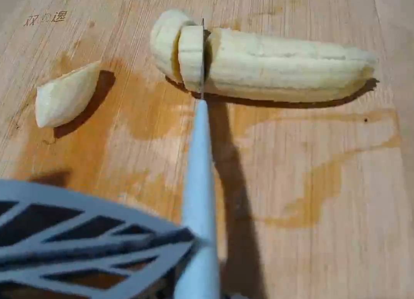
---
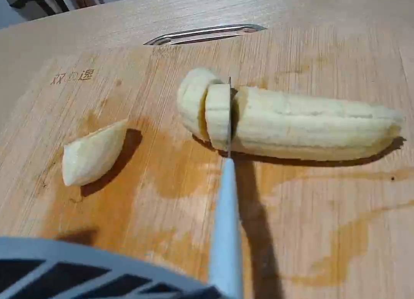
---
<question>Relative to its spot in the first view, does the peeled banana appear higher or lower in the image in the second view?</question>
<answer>lower</answer>
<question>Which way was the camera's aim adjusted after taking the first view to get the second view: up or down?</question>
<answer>up</answer>
